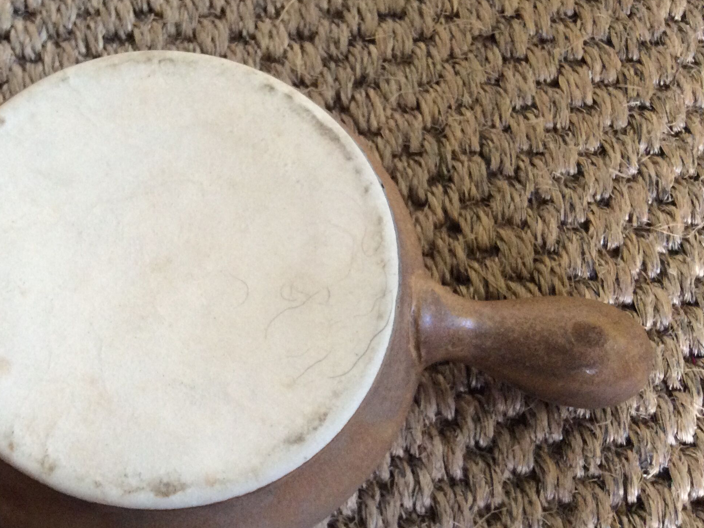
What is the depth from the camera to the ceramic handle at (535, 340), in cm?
25.3
